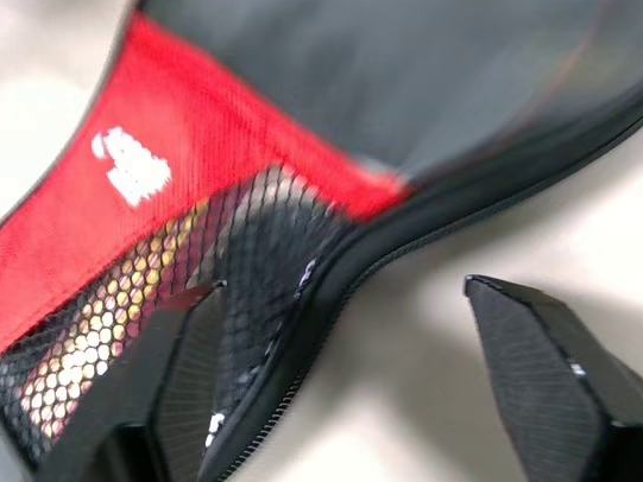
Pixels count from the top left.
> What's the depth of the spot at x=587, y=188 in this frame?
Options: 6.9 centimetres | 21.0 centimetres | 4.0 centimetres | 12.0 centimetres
12.0 centimetres
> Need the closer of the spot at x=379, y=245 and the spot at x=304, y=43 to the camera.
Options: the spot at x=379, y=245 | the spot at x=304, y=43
the spot at x=379, y=245
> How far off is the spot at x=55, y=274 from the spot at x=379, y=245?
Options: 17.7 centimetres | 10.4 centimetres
10.4 centimetres
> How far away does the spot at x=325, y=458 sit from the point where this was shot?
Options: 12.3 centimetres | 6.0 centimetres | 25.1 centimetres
12.3 centimetres
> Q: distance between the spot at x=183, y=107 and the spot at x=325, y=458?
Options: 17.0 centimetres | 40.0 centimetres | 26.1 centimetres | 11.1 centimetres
11.1 centimetres
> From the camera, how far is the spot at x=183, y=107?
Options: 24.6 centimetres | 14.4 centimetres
14.4 centimetres
